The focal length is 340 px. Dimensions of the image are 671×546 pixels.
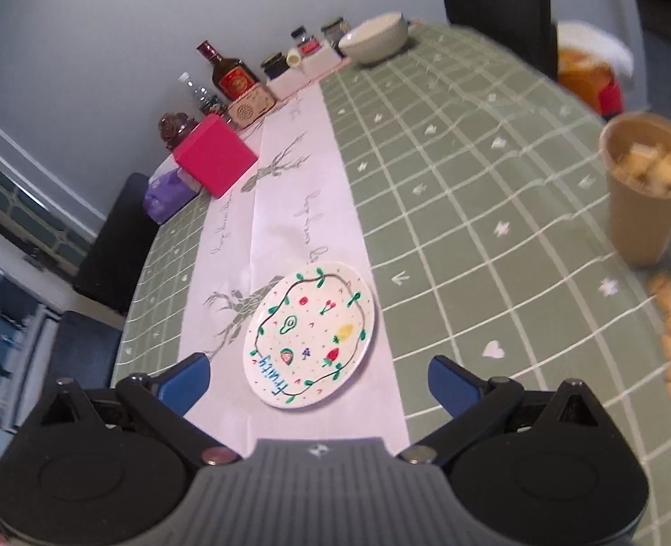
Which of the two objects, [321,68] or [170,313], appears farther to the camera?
[321,68]

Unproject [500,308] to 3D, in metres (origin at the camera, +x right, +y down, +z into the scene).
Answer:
(0.121, 0.026, 0.228)

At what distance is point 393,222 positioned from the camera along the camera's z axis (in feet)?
1.10

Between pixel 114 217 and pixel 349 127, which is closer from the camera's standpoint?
pixel 349 127

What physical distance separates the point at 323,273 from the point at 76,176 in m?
1.16

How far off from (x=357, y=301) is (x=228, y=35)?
0.81 m

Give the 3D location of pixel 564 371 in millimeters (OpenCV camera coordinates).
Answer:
(150, 63, 177)

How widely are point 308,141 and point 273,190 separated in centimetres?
11.3

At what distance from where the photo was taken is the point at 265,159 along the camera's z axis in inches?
23.69

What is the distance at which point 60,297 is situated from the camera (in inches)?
59.32

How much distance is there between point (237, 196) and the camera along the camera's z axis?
22.96 inches

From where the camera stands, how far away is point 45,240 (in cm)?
134.0

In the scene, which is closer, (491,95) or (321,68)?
(491,95)

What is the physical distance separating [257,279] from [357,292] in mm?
160

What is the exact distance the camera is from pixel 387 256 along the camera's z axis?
1.036 ft

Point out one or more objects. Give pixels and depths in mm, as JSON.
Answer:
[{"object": "bowl", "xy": [373, 39], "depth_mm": 518}]

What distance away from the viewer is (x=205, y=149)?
57.1 cm

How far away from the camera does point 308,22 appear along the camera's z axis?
2.280 ft
